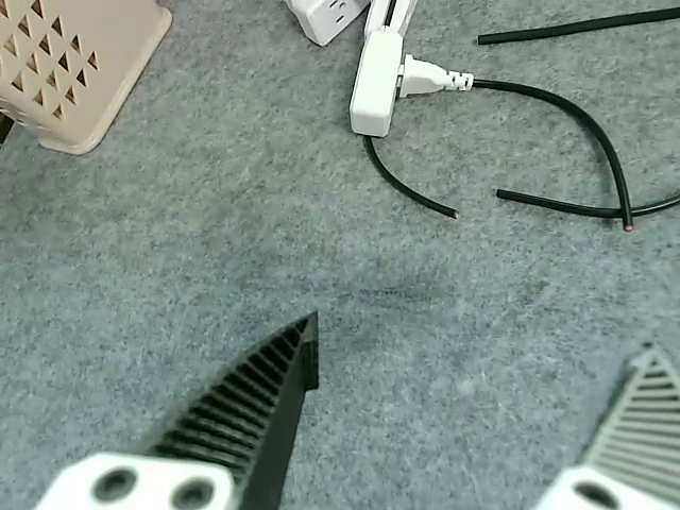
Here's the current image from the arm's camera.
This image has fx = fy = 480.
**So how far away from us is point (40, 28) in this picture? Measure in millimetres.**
303 millimetres

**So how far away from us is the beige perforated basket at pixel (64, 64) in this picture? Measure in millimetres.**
325 millimetres

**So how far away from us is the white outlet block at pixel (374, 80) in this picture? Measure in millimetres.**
244 millimetres

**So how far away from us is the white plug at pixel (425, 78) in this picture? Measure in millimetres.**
251 millimetres

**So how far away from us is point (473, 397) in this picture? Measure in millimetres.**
199 millimetres

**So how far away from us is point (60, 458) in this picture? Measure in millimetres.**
255 millimetres

